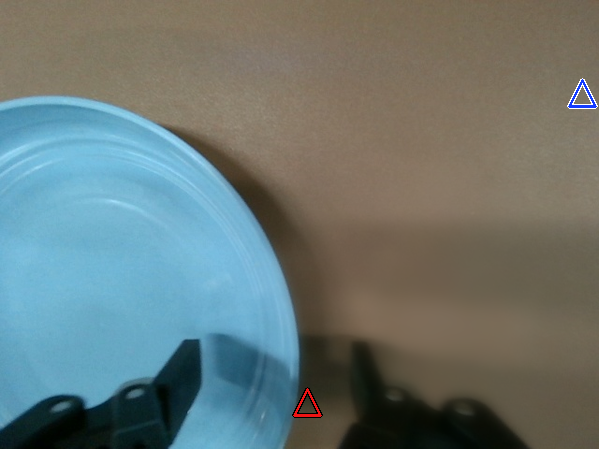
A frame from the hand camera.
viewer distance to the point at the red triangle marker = 16 cm
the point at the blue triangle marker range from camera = 13 cm
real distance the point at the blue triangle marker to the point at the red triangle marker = 16 cm
